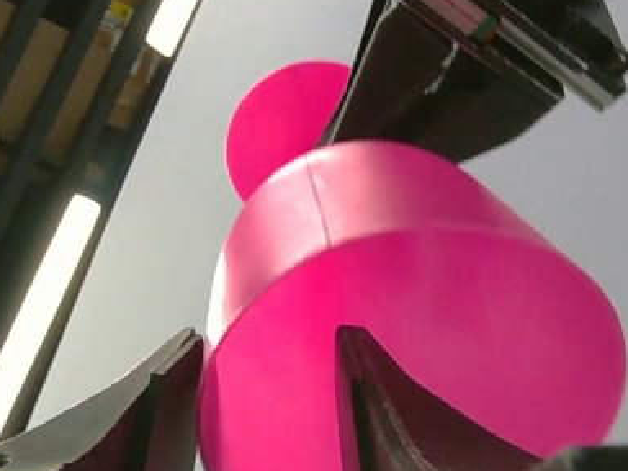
Measure how much further back the spot at (x=79, y=18) is relative to the spot at (x=617, y=226). Give it in inches. Just the number.

49.8

How far does the spot at (x=277, y=4) lie from the point of view of this shot? Give it in inches. Just the number.

35.8

Under 9 in from the camera, the spot at (x=157, y=460)?

yep

In terms of distance from the camera, does the spot at (x=336, y=51) exceed the spot at (x=113, y=182)?

nope

How far do you reckon the spot at (x=617, y=226) is from the spot at (x=277, y=4)? Give it in inches. Just the number.

21.7

Please give distance of the spot at (x=79, y=18) from the spot at (x=144, y=283). Give it in inches. Just the number.

50.4

From the camera, how far is the spot at (x=144, y=283)? Give it in inches. Just the number.

35.3

